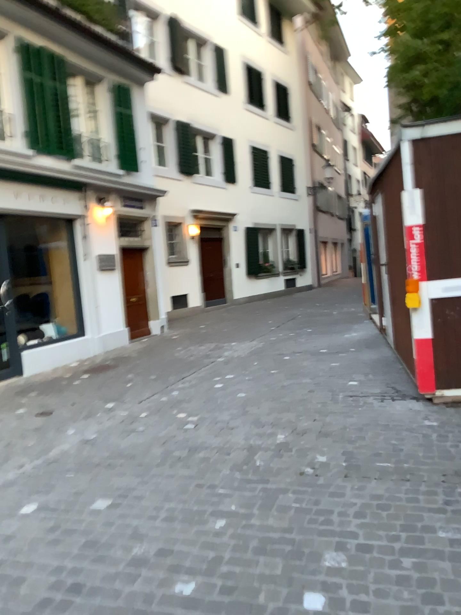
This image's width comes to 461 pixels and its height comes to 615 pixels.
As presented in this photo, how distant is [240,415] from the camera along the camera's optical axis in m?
4.71

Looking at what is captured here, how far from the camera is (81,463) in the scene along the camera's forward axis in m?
3.91

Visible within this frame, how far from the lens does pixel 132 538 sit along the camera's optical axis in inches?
108

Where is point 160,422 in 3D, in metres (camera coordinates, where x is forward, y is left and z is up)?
(4.72, 0.63, -1.13)

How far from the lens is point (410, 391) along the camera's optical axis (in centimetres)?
483

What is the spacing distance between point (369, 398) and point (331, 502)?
6.70 ft

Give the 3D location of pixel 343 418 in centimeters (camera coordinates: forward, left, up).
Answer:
(431, -96, -99)

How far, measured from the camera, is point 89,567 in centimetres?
251

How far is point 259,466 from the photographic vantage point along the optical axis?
138 inches

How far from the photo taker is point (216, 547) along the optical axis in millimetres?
2553

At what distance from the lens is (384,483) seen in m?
3.05

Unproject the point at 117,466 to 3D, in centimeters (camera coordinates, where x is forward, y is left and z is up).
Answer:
(378, 83, -122)

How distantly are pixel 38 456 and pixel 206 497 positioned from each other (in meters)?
1.77

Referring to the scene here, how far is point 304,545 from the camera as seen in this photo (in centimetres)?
248

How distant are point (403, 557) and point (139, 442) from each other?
2.49 meters
